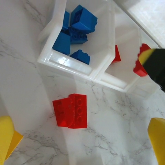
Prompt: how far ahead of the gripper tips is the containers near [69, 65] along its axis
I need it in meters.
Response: 0.156 meters

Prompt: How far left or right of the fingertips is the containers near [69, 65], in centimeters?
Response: left by 2.1 centimeters

